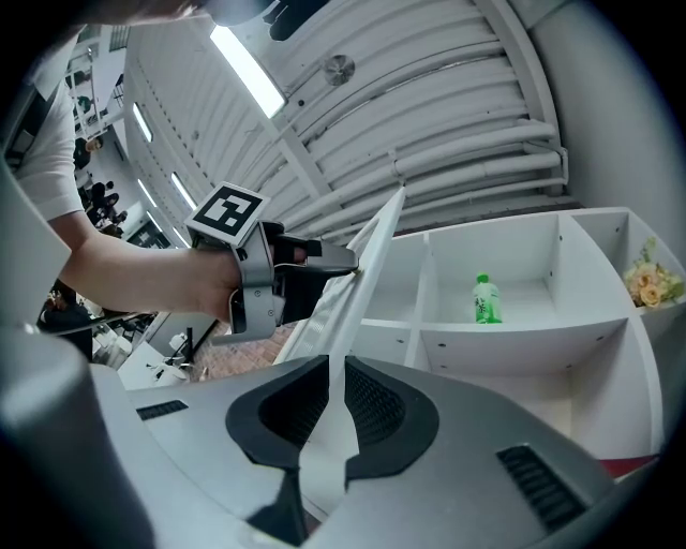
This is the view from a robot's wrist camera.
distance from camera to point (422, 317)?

27.1cm

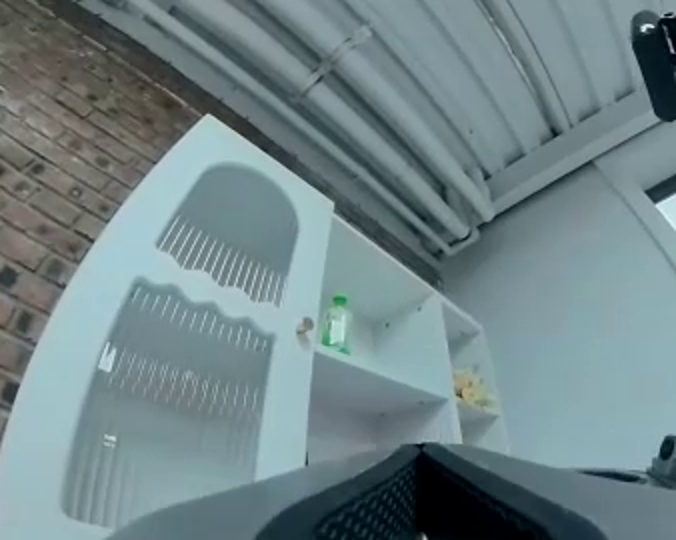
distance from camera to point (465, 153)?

154.5cm

